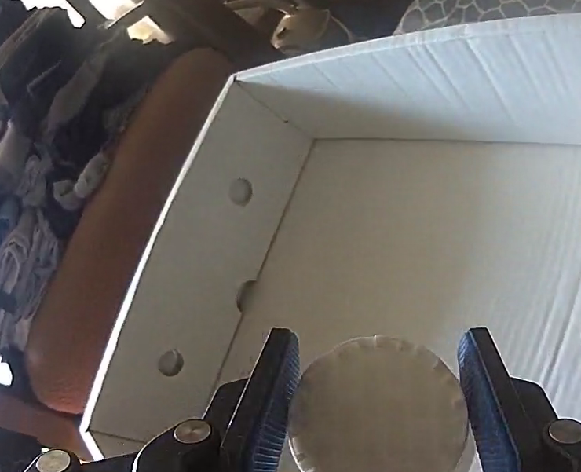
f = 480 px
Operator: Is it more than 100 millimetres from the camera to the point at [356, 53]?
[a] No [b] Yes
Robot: b
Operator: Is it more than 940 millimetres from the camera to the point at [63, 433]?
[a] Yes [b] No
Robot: b
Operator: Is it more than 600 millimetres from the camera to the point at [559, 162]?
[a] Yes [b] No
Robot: b
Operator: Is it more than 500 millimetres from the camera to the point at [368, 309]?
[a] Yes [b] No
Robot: b
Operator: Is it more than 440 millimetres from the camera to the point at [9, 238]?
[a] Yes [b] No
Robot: a
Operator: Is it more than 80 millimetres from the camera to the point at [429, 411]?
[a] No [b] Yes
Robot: b
